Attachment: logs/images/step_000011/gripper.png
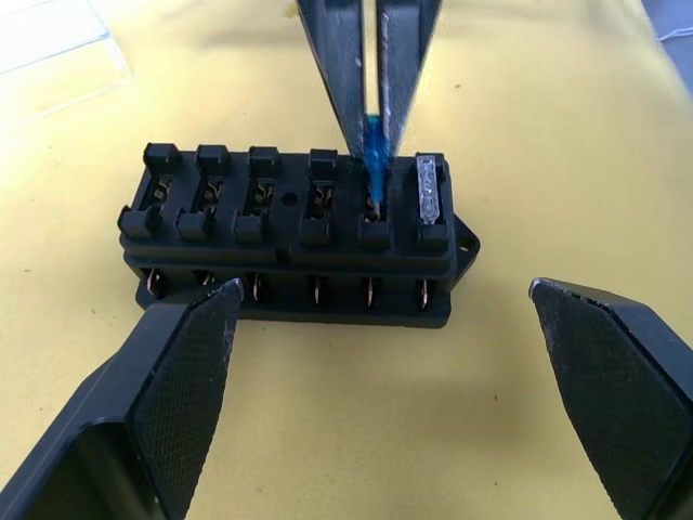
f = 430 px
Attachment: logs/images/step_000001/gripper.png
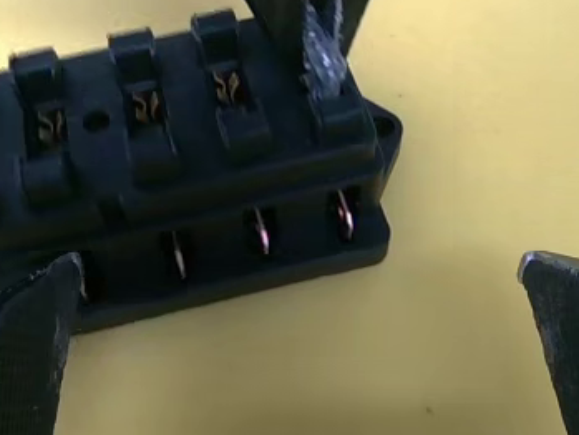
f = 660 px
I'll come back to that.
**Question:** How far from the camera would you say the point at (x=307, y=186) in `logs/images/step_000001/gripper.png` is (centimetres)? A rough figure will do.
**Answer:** 10 centimeters

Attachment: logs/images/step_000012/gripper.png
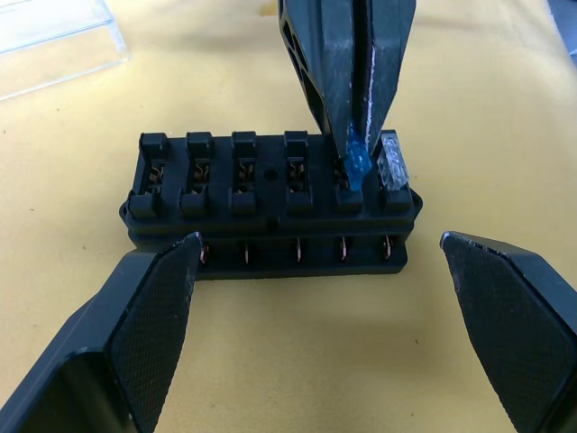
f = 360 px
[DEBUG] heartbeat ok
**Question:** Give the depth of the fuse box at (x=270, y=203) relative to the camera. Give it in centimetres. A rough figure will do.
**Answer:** 11 centimeters

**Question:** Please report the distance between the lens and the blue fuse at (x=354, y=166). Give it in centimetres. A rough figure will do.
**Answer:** 10 centimeters

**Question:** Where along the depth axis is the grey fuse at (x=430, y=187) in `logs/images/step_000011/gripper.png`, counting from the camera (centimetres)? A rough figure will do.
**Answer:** 11 centimeters

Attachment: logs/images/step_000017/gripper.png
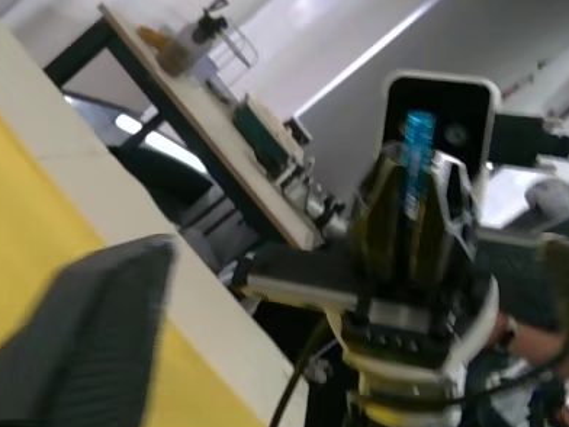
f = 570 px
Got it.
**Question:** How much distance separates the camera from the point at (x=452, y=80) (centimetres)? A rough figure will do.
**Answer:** 23 centimeters

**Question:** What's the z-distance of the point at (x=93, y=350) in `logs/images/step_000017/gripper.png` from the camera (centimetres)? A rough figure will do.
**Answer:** 7 centimeters

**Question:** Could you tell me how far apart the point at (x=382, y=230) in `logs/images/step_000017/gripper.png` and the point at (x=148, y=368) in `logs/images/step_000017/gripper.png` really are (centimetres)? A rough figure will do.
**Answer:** 10 centimeters

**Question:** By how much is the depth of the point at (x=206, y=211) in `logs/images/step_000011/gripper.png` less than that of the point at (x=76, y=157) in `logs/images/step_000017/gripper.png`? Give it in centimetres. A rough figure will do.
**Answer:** 50 centimeters

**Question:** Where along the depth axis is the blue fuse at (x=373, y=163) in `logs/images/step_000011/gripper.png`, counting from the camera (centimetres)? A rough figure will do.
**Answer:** 11 centimeters

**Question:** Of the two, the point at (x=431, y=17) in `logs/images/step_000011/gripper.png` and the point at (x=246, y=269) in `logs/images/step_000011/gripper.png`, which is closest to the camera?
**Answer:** The point at (x=431, y=17) in `logs/images/step_000011/gripper.png`

